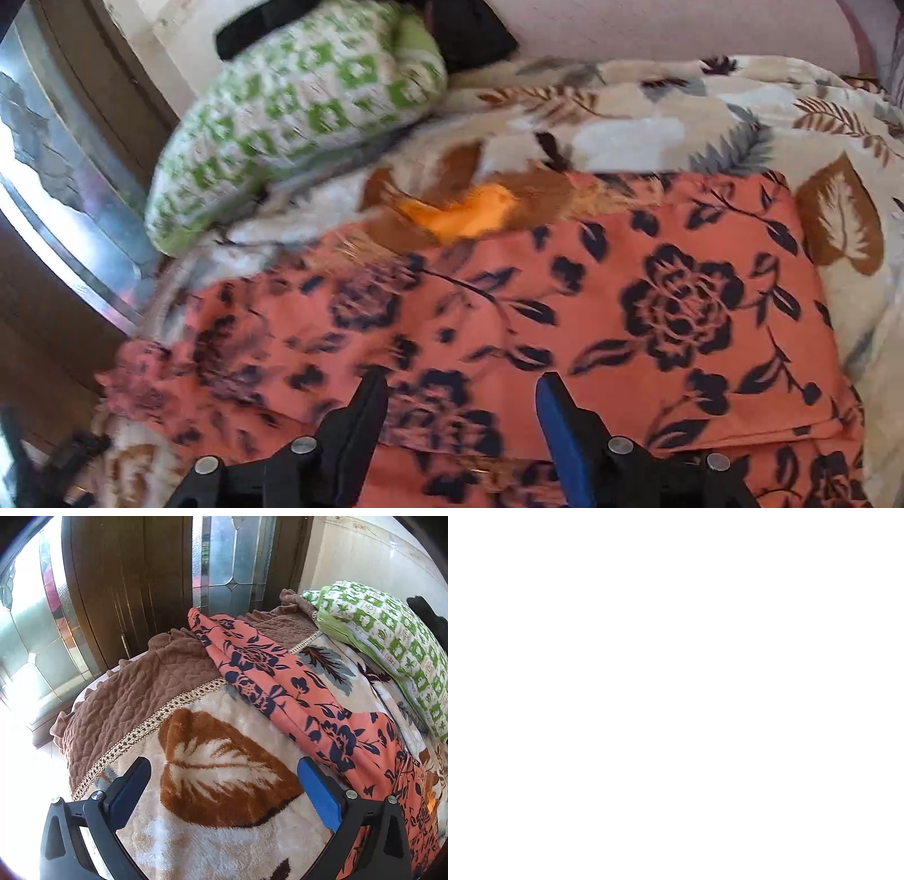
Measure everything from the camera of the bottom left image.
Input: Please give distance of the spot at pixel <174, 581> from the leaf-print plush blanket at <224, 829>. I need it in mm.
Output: Approx. 648 mm
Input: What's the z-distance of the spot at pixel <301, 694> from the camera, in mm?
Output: Approx. 196 mm
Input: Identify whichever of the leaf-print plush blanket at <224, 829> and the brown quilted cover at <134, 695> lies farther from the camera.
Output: The brown quilted cover
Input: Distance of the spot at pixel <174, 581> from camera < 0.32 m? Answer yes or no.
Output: No
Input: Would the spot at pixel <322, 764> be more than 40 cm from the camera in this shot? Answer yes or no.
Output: No
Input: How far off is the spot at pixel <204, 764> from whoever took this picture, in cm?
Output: Approx. 15.3 cm
